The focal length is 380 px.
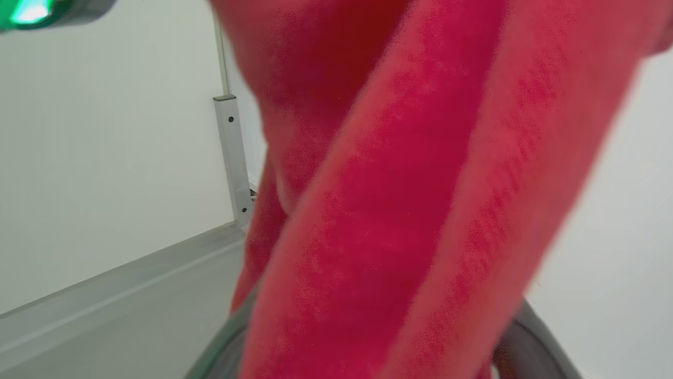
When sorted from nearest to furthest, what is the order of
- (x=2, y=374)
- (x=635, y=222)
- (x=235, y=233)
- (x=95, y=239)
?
(x=635, y=222)
(x=2, y=374)
(x=95, y=239)
(x=235, y=233)

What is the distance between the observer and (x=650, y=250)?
42.1 centimetres

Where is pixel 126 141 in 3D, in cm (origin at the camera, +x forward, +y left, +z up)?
(69.2, 35.3, 7.9)

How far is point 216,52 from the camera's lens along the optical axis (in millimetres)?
749

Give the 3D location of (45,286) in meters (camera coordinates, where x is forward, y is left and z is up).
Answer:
(0.675, 0.490, -0.165)

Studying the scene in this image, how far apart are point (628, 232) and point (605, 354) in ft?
0.705

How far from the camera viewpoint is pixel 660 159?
15.35 inches

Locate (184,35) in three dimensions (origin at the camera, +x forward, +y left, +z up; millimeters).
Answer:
(701, 258, 259)

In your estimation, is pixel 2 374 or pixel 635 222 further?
pixel 2 374

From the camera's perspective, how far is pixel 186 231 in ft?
2.710

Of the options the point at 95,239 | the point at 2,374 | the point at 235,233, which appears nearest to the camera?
the point at 2,374

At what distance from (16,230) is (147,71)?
0.317m

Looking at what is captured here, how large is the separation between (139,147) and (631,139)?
2.485 ft

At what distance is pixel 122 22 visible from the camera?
2.085 feet

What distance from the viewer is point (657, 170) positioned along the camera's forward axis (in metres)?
0.395

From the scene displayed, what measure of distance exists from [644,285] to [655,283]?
0.015m

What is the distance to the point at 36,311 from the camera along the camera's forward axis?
651mm

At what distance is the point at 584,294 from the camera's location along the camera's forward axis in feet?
1.662

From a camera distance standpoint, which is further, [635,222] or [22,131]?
[22,131]

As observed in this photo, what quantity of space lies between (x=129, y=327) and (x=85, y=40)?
43.7cm

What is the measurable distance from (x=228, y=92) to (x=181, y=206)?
24.8cm

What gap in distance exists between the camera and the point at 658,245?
0.411m

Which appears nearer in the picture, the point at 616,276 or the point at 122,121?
the point at 616,276
